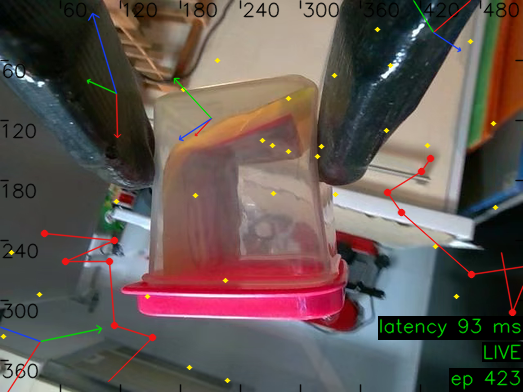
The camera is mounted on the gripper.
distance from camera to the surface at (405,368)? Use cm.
I'd estimate 104.9 cm.
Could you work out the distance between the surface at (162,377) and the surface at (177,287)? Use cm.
~100.2 cm
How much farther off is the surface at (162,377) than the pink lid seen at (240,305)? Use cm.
Close to 84.3 cm.
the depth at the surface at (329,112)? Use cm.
About 8.0 cm.
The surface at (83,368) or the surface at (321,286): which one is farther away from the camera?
The surface at (83,368), by depth.
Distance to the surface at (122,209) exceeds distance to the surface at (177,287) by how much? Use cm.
Around 91.7 cm deeper.
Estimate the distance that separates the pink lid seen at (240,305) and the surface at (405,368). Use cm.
Around 118.8 cm, point to point.
